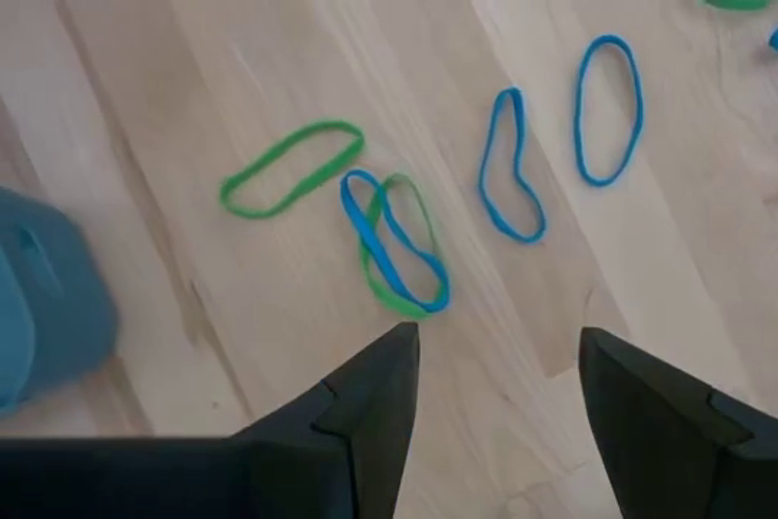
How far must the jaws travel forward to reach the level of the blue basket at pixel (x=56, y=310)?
0.070 m.
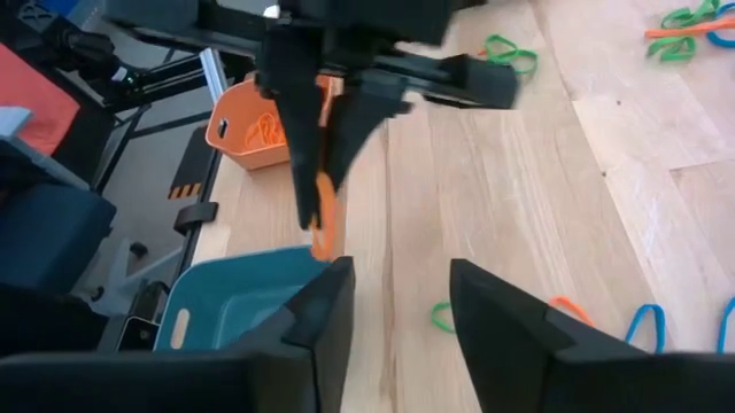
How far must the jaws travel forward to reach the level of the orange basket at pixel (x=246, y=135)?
0.387 m.
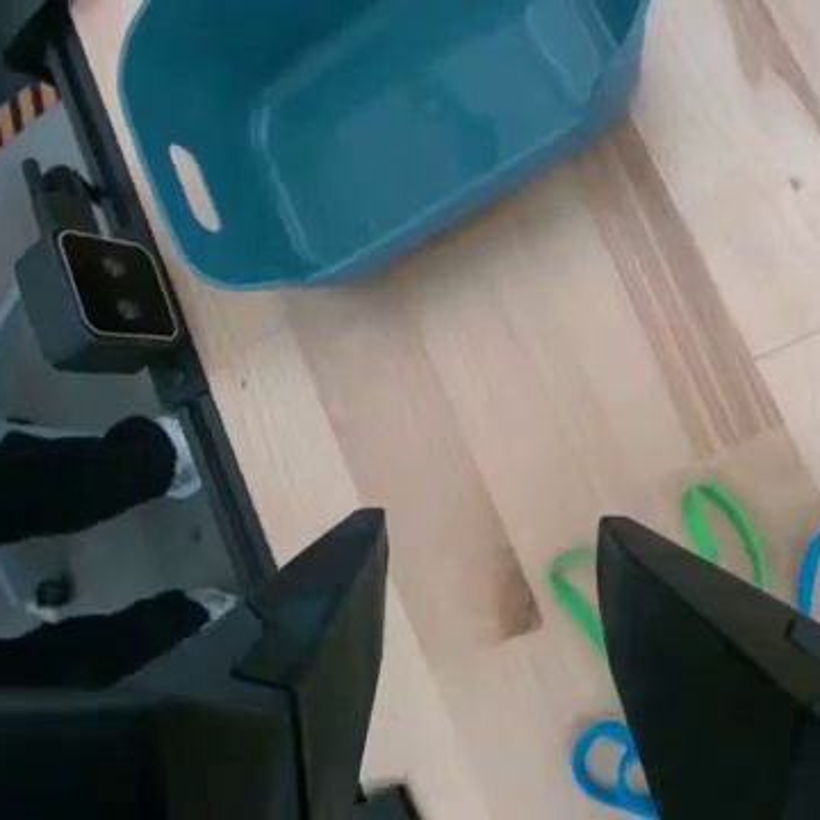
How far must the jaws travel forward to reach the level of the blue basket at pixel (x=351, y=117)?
0.193 m.
